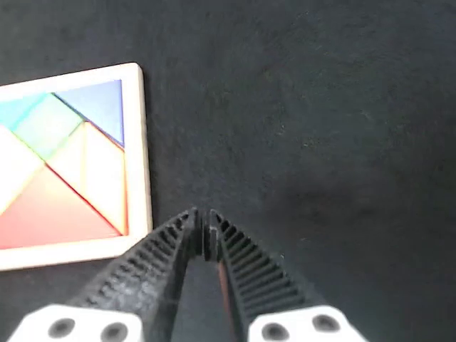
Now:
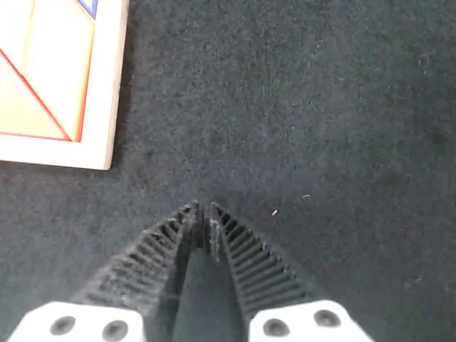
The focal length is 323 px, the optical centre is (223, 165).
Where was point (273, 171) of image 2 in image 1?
[271, 225]
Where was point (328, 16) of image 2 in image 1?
[284, 104]
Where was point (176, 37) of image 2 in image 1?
[181, 147]
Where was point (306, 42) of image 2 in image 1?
[273, 126]
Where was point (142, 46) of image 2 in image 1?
[159, 158]
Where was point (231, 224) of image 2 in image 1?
on the gripper
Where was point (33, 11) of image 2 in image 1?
[84, 153]
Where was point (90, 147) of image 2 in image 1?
[136, 237]
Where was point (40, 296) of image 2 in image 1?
out of view
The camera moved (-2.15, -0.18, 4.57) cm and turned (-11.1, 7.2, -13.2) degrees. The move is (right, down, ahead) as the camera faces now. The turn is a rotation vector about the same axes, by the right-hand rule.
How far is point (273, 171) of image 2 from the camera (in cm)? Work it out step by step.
Same point in image 1: (271, 225)
Lens distortion: small
Corrected for the turn = (271, 225) rotated by (11.1, -7.2, 13.2) degrees = (222, 166)
Parallax in x = 222 − 273 = -51 px
Pixels from centre = 222 − 223 = -1 px
Depth = (focal length × move right − pixels from centre × move ahead) ÷ parallax = (323 × (-2.15) − (-1) × 4.57) ÷ (-51) = (-694.45 − (-4.57)) ÷ (-51) = -689.88 ÷ (-51) = 13.5 cm
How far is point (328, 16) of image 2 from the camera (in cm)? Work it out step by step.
Same point in image 1: (284, 104)
Lens distortion: small
Corrected for the turn = (284, 104) rotated by (11.1, -7.2, 13.2) degrees = (265, 50)
Parallax in x = 265 − 328 = -63 px
Pixels from centre = 265 − 223 = 42 px
Depth = (focal length × move right − pixels from centre × move ahead) ÷ parallax = (323 × (-2.15) − 42 × 4.57) ÷ (-63) = (-694.45 − 191.94) ÷ (-63) = -886.39 ÷ (-63) = 14.1 cm
